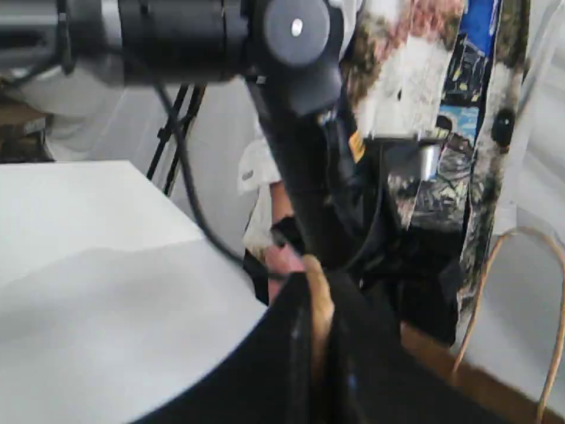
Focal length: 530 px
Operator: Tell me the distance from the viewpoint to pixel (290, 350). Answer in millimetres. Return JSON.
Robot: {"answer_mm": 82}
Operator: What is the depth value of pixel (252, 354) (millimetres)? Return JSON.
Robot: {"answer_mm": 81}
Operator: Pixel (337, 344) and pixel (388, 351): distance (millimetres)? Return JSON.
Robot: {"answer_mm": 9}
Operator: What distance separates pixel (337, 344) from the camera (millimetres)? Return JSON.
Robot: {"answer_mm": 86}
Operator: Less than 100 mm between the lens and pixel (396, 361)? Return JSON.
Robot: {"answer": true}
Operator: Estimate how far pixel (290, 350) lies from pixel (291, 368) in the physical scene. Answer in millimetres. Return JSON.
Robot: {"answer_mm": 6}
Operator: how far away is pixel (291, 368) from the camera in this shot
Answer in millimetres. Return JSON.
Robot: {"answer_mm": 77}
